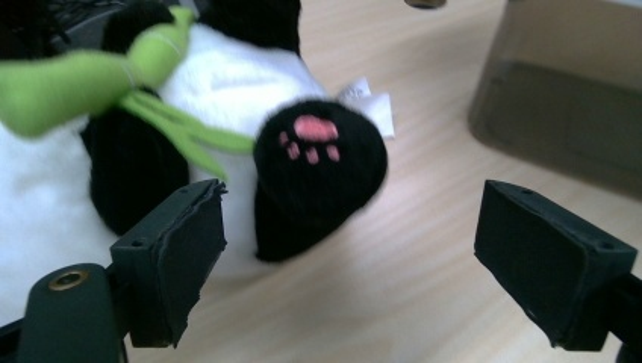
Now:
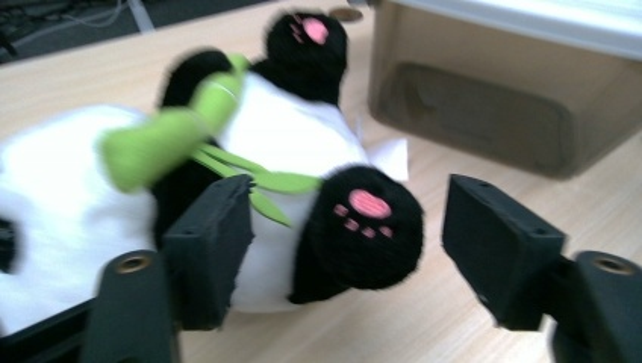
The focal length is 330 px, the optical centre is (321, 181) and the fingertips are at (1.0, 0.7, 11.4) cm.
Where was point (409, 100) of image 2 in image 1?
[521, 113]
